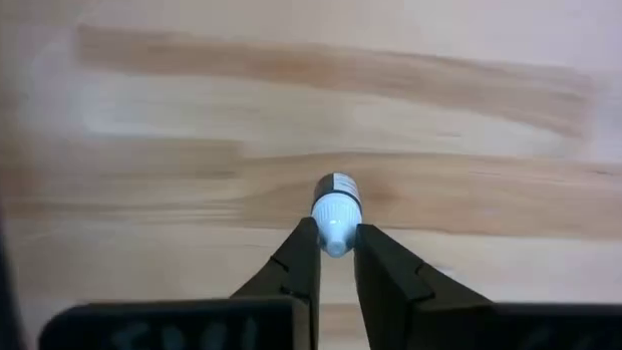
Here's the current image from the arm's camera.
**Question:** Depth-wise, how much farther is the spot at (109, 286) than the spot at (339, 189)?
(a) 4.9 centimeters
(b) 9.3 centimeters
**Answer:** (a) 4.9 centimeters

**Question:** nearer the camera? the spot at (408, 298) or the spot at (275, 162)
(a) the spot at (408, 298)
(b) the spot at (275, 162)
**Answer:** (a) the spot at (408, 298)

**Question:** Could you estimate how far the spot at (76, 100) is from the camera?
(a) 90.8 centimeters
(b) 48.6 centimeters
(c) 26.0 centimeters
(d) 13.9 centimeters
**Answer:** (d) 13.9 centimeters

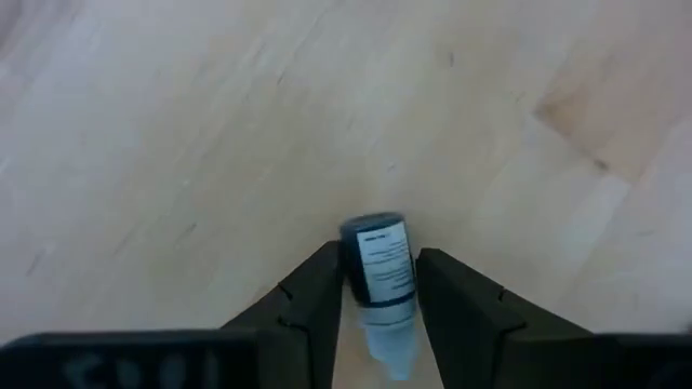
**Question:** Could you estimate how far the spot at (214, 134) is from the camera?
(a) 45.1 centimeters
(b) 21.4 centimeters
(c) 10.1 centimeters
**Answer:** (c) 10.1 centimeters

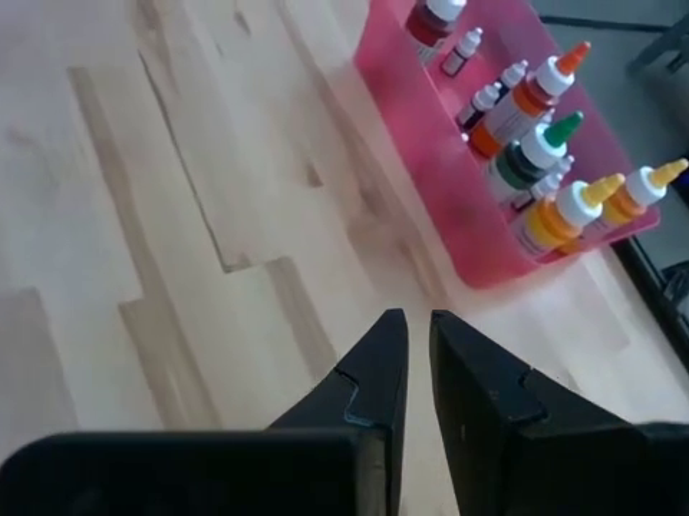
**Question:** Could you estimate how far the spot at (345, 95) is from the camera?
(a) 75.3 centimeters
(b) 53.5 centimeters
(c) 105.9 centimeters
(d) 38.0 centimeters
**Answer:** (d) 38.0 centimeters

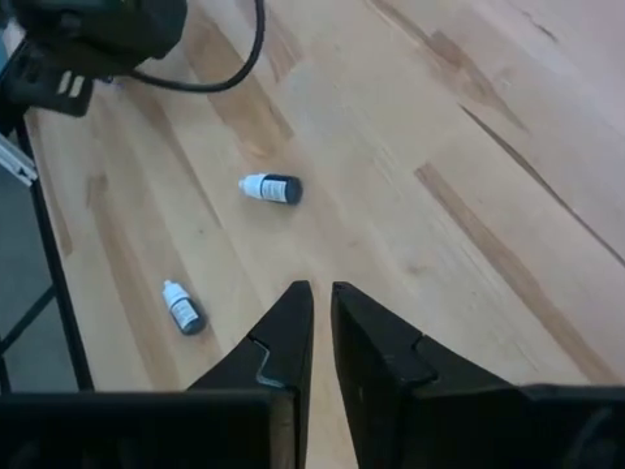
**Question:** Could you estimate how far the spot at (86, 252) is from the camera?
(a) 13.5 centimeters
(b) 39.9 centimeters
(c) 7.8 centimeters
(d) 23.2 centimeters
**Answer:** (b) 39.9 centimeters

